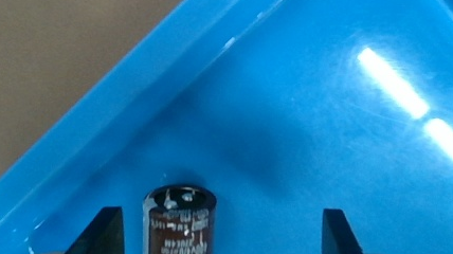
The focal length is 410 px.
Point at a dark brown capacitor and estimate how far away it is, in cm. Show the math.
Position in the image: (179, 249)
Edges: (144, 251), (212, 251)
Span in the image = 212 - 144 = 68 px
Real span: about 2.6 cm
Depth = focal length * real span / span in the image = 410 * 2.6 / 68 = 15.7 cm
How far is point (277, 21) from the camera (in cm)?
16.6
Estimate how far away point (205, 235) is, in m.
0.16
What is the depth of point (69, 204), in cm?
18.0
